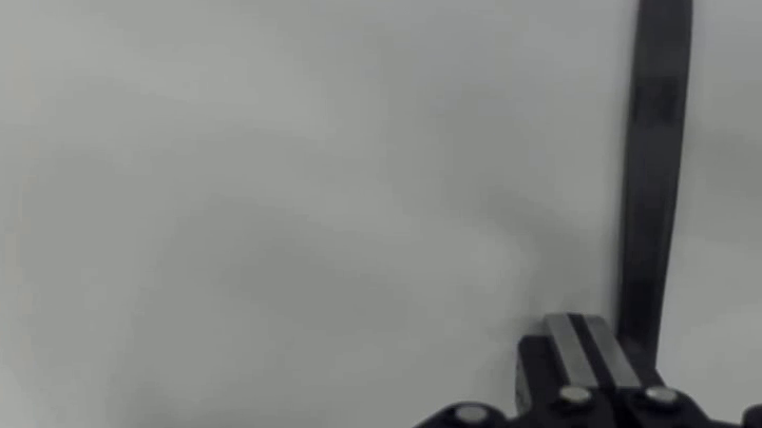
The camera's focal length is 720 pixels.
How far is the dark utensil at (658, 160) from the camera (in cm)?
15.2
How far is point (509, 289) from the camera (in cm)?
16.6
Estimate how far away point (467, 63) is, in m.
0.155
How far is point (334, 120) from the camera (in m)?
0.159
